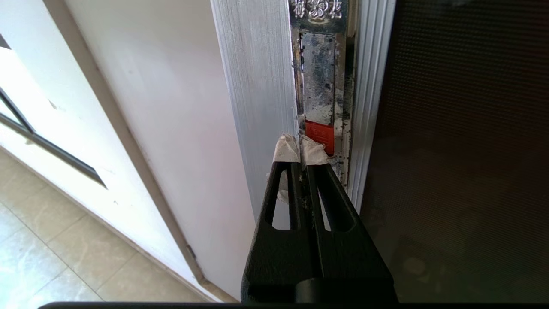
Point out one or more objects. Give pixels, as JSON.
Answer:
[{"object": "door", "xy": [463, 149]}, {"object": "red latch", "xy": [319, 135]}]

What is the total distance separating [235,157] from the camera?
1.751 ft

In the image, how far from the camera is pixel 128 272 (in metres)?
1.626

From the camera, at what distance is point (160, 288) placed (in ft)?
5.013

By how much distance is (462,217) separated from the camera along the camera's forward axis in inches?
10.55

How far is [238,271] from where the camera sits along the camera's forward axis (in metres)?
1.003

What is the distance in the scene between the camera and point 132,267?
5.407 feet

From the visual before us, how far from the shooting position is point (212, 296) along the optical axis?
1.295m
